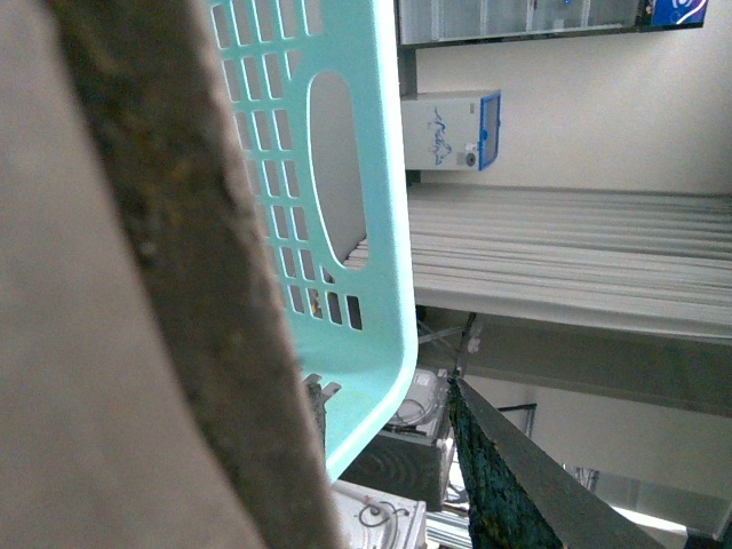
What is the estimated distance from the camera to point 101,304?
55mm

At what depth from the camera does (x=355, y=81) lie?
0.217 metres

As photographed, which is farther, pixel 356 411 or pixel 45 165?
pixel 356 411

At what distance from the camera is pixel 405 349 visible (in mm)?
274

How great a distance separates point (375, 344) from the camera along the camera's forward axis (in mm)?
285

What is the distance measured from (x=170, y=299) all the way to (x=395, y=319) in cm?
21.4

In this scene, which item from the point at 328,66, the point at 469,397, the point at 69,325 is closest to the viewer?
the point at 69,325

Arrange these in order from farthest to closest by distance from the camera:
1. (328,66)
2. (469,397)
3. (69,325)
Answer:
1. (328,66)
2. (469,397)
3. (69,325)

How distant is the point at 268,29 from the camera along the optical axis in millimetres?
251

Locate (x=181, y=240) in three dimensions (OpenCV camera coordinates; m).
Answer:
(-0.025, -0.005, 0.062)

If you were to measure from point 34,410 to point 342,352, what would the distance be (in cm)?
25.1

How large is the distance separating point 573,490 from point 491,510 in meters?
0.016

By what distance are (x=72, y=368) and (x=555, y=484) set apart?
6.7 cm

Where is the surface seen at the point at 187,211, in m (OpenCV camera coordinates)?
(-0.024, -0.010, 0.062)

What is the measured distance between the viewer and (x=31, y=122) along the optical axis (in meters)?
0.052

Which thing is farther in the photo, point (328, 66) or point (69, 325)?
point (328, 66)

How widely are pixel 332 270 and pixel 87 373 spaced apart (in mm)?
229

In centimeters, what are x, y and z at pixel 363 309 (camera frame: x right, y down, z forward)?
(-0.1, 1.7, 28.0)

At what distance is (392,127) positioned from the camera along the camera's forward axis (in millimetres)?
221

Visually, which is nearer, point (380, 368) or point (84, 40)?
point (84, 40)

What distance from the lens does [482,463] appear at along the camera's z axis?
0.080 m

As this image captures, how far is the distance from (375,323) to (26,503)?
23.4 centimetres

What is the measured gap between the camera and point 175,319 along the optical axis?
0.061 metres
